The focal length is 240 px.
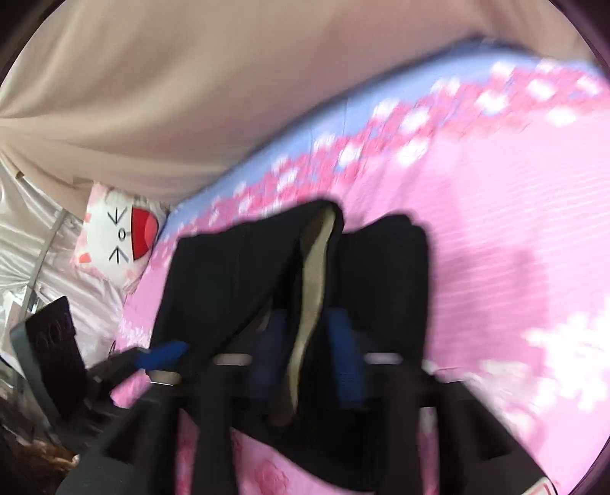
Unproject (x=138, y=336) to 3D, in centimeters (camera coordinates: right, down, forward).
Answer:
(-42.4, 21.0, 45.8)

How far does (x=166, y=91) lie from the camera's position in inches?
10.27

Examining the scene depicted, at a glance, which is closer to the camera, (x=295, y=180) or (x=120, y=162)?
(x=295, y=180)

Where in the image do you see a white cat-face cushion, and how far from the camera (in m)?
(114, 236), 0.623 m

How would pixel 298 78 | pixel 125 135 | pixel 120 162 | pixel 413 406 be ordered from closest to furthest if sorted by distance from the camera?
pixel 413 406, pixel 298 78, pixel 125 135, pixel 120 162

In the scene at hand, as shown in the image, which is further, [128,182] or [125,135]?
[128,182]

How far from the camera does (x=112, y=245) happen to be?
622 mm

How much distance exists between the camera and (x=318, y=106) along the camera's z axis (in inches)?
14.37

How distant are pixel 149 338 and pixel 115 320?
2.005 ft

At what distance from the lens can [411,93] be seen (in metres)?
0.254

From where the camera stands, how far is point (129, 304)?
2.262 ft

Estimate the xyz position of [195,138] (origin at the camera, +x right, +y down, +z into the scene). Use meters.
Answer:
(-0.224, -0.233, 0.395)

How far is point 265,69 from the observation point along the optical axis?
0.254 metres

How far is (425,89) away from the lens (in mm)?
237

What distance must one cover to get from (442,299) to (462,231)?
0.176 ft

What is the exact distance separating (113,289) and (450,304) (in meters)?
1.105

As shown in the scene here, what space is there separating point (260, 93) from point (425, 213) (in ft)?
0.995

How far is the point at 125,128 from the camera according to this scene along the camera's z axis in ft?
1.030
